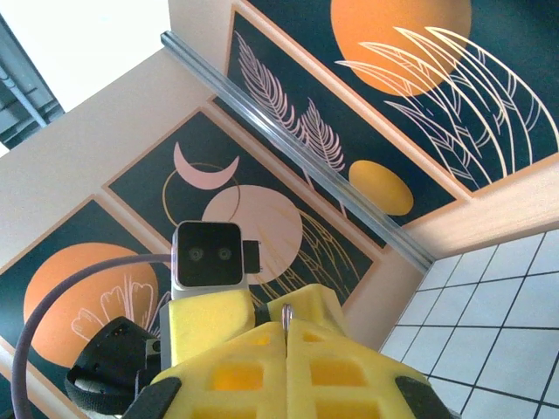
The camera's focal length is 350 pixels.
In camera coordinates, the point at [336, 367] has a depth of 7 cm.
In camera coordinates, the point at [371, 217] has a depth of 90 cm.
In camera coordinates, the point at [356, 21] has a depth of 56 cm.
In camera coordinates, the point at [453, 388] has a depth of 50 cm.
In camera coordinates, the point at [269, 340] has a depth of 8 cm.
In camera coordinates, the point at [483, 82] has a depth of 50 cm.
